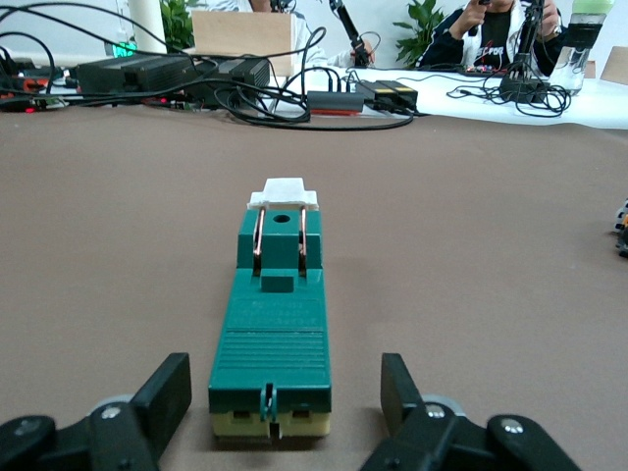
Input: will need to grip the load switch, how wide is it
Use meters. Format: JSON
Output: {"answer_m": 0.042}
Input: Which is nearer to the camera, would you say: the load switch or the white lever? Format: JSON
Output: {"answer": "load switch"}
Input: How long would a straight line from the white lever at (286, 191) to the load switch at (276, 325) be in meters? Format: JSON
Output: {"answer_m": 0.089}
